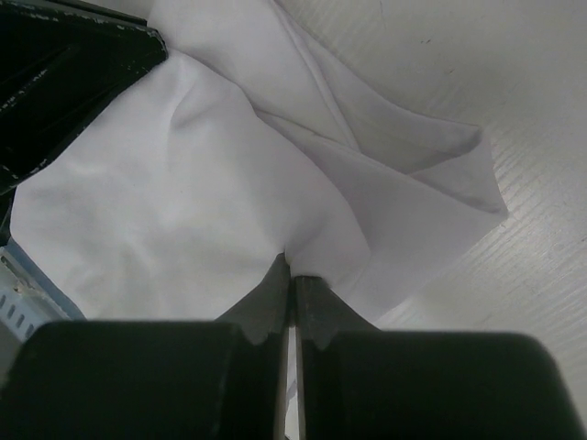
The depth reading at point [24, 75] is 12.3 centimetres.
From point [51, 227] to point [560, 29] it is 27.6 centimetres.
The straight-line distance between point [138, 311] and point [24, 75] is 14.4 centimetres.
